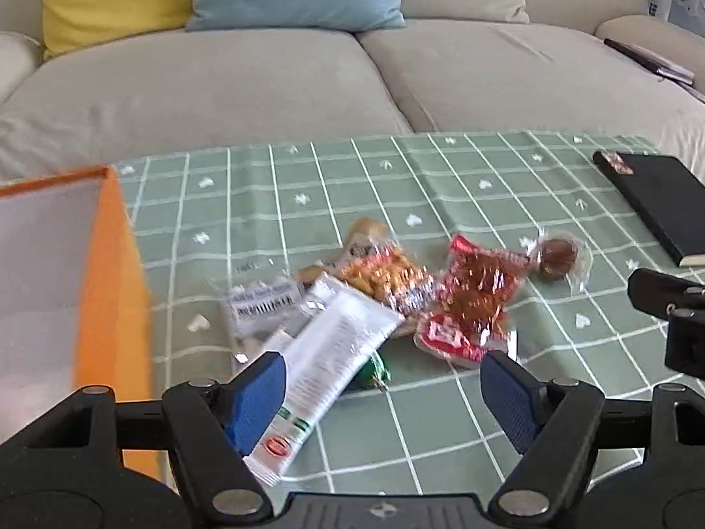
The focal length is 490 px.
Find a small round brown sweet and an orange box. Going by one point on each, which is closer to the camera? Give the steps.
Small round brown sweet: at (555, 258), depth ~ 37.2 cm
Orange box: at (45, 311), depth ~ 31.1 cm
Depths: 31.1 < 37.2
Closer to the camera: orange box
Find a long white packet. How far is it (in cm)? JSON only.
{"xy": [338, 326], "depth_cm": 29.5}
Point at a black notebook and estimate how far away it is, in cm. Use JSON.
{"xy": [690, 223], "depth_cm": 45.3}
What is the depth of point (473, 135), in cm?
58.9
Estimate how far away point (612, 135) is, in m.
0.655
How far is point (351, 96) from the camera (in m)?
0.656
